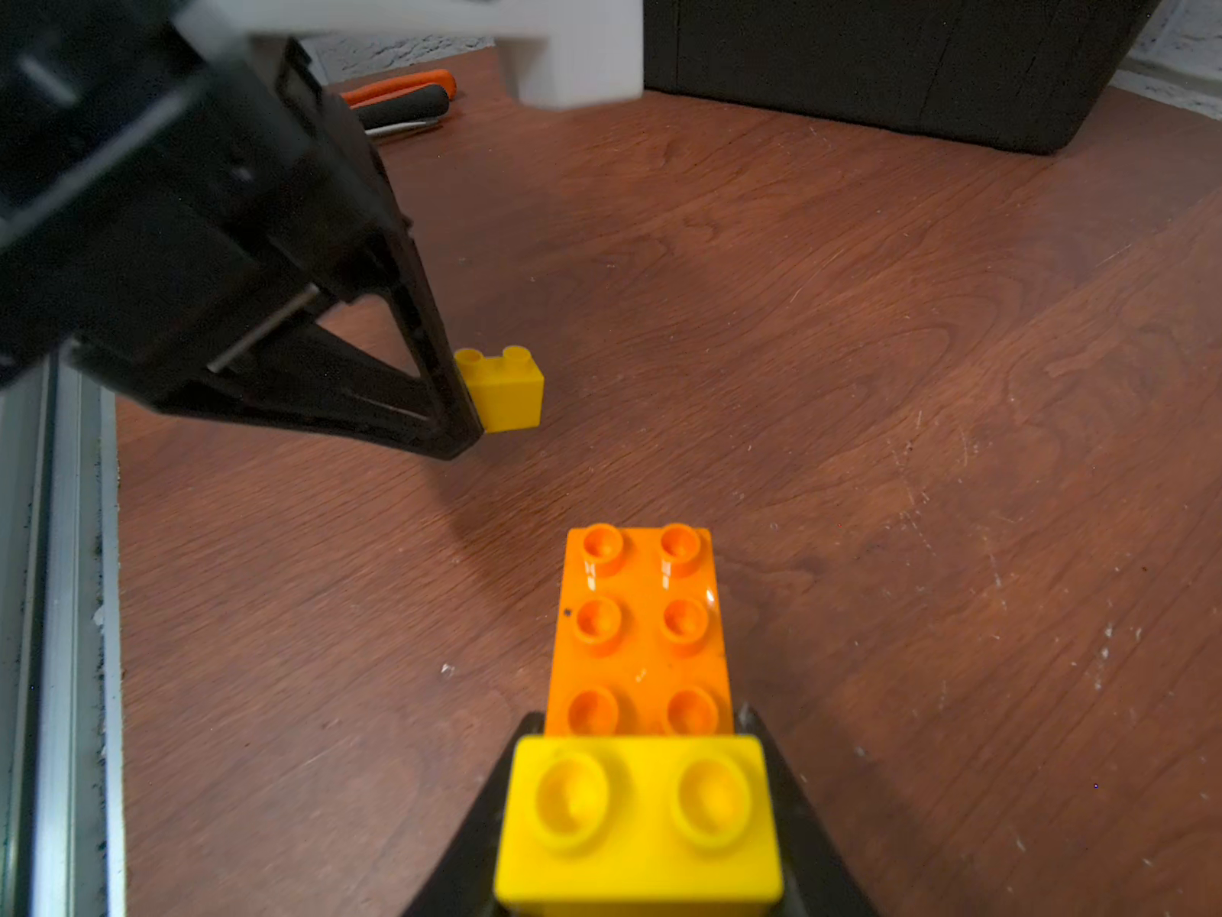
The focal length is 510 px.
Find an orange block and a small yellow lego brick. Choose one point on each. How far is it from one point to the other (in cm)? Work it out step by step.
Orange block: at (637, 679), depth ≈ 8.3 cm
Small yellow lego brick: at (637, 819), depth ≈ 6.0 cm
Difference across the image ≈ 0.6 cm
Depth difference = 8.3 − 6.0 = 2.3 cm
Distance = √(difference across the image² + depth difference²) = √(0.6² + 2.3²) = 2.4 cm
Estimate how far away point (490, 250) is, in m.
0.272
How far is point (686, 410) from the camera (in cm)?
20.7
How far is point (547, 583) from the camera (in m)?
0.166
